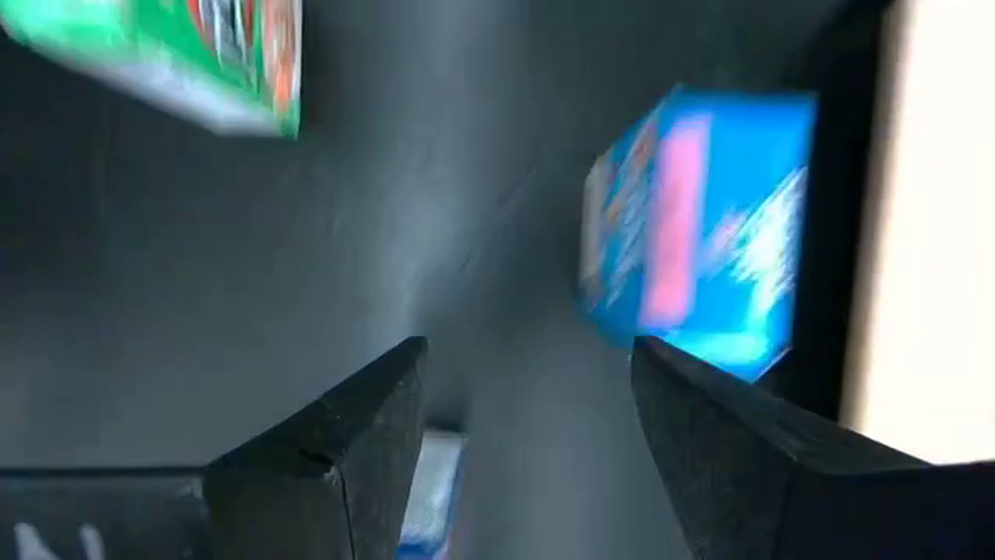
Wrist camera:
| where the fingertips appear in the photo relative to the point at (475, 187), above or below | below |
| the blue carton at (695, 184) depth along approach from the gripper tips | 1.8 in |
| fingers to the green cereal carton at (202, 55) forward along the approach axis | 3.8 in |
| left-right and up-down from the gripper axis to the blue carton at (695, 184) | 1.7 in right / 1.2 in up |
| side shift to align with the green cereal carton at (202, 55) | 4.5 in left |
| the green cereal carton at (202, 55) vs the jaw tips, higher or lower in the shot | higher |
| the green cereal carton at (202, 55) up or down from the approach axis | up |
